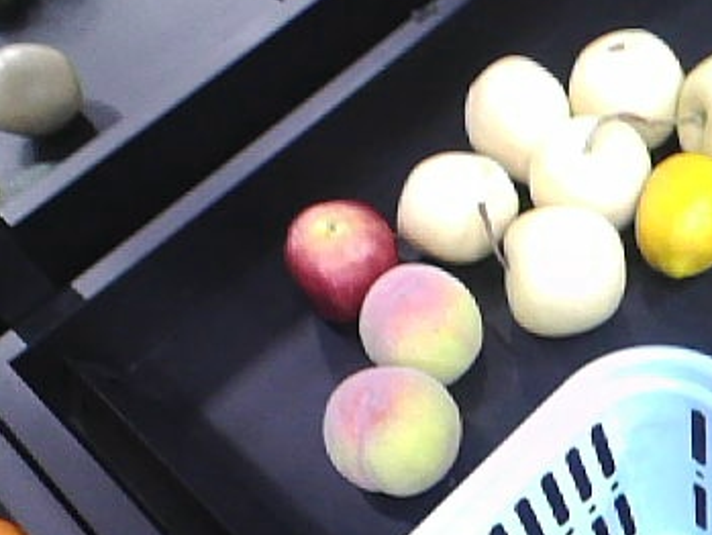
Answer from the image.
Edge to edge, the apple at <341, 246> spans 7 cm.
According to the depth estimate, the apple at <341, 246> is 65 cm from the camera.
